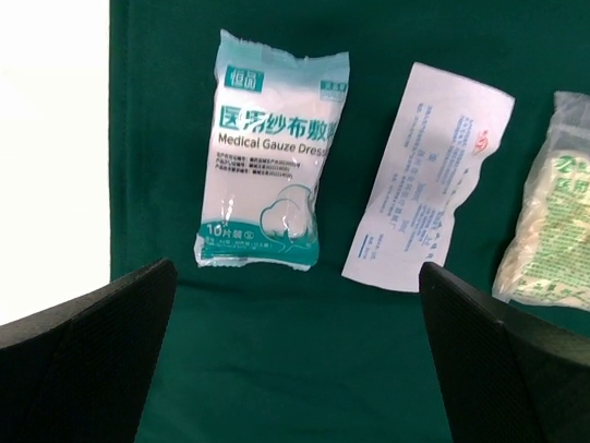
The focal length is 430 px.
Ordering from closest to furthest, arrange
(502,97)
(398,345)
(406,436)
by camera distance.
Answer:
1. (502,97)
2. (398,345)
3. (406,436)

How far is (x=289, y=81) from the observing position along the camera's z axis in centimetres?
17.8

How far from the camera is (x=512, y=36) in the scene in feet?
0.636

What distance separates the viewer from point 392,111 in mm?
203

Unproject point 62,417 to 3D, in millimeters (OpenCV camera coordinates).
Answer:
(-46, 39, 86)

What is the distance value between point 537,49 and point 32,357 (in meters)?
0.228

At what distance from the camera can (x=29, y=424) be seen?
0.077 metres

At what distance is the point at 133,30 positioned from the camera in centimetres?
18.3

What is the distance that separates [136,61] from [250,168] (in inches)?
2.69

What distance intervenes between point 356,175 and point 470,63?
75 mm

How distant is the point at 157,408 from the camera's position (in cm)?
25.7

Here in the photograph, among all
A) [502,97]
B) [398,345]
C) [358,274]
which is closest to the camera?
[502,97]

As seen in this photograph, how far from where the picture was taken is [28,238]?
0.216 metres

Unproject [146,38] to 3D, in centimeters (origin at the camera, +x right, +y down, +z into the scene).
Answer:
(-6.4, -7.9, 18.4)

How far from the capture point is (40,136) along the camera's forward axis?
0.652ft

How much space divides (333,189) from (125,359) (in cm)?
13.1

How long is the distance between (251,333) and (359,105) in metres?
0.137

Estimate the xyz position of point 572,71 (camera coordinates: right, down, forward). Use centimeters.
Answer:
(13.6, -7.4, 20.2)

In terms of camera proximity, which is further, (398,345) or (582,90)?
(398,345)

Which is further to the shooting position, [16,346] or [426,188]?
[426,188]

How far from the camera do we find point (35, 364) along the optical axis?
7.8 cm

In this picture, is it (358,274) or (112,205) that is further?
(358,274)

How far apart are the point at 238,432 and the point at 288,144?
0.188 m
